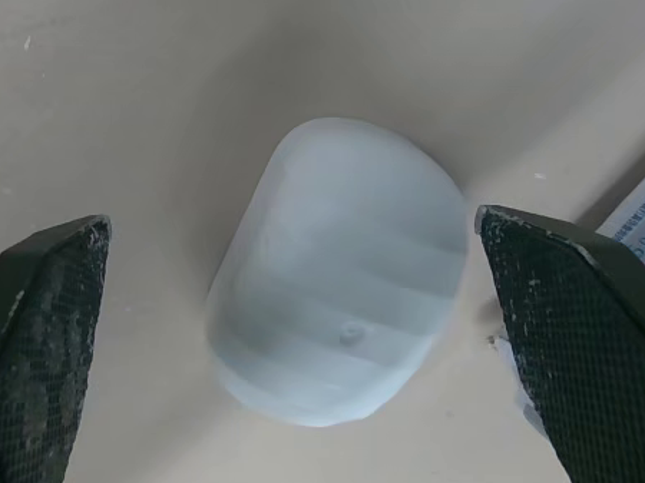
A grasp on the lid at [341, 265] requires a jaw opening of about 4.0 cm.
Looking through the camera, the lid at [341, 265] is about 9.2 cm away.
